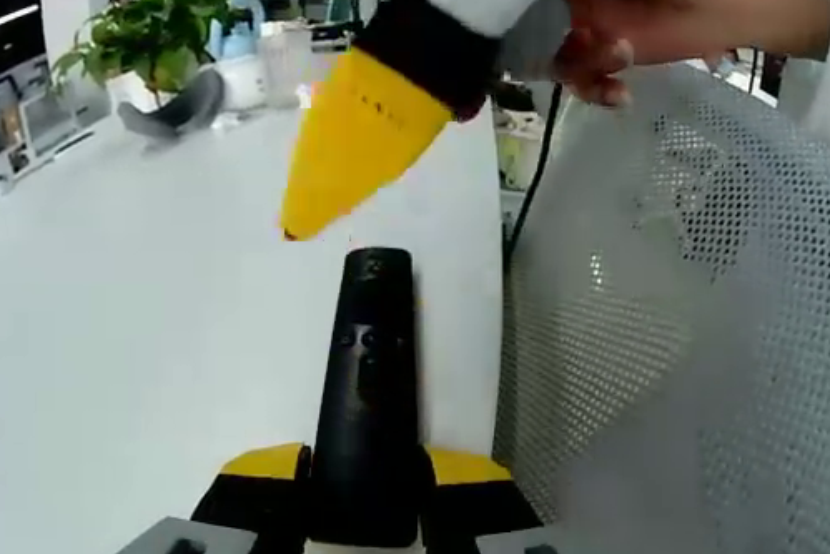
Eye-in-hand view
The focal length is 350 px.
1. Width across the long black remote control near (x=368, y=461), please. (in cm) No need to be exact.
3 centimeters
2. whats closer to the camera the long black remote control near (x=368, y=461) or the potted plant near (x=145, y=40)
the long black remote control
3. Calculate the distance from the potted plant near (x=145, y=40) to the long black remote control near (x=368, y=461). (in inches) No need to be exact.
24 inches
